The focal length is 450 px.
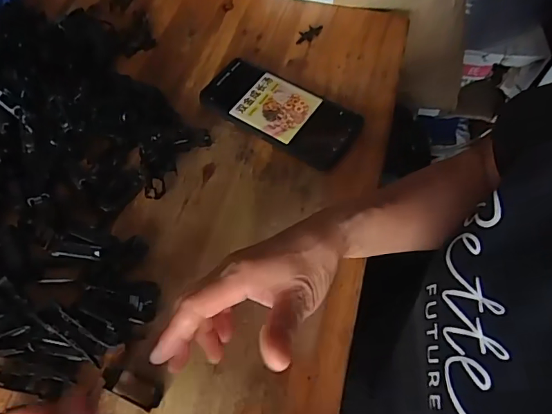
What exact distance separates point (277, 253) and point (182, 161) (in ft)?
0.657

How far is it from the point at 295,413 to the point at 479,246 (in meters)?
0.185

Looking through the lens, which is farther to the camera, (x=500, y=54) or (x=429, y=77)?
(x=500, y=54)

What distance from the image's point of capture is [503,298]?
23.5cm

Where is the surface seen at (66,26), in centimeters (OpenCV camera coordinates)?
(-24.5, -21.1, 51.5)

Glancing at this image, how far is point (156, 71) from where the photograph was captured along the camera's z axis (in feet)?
1.719

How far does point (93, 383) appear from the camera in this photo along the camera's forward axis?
0.345 metres

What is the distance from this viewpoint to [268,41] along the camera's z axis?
1.857 ft

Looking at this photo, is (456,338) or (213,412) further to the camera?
(213,412)

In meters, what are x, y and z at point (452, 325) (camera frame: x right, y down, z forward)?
(0.095, 0.064, 0.255)

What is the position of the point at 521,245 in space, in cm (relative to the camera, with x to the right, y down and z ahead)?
(12.0, 1.9, 23.4)

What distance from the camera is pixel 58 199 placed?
42.7 cm

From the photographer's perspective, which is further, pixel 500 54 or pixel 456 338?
pixel 500 54

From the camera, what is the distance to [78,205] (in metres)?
0.428

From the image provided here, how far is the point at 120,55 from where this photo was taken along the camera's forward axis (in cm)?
53.7

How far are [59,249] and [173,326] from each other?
0.165 meters

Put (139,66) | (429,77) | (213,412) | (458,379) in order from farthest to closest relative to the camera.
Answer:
1. (429,77)
2. (139,66)
3. (213,412)
4. (458,379)

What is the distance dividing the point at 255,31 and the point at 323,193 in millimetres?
254

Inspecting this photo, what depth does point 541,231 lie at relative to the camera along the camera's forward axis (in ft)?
0.747

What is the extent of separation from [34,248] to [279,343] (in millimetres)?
253

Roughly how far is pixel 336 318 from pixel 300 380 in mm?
57

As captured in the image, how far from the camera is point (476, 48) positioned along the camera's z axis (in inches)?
36.31

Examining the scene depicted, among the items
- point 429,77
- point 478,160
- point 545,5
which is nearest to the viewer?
point 478,160
